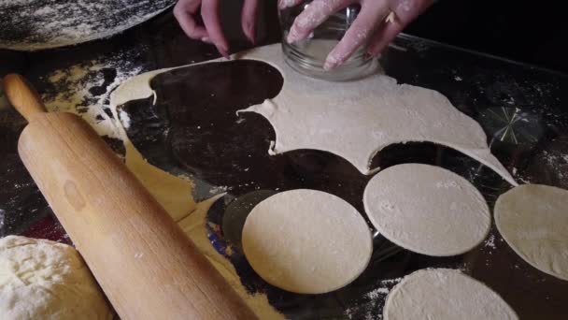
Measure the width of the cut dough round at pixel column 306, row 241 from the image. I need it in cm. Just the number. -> 9.0
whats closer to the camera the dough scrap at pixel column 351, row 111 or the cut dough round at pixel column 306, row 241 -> cut dough round
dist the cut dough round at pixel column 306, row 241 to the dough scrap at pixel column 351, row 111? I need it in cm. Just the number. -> 14.4
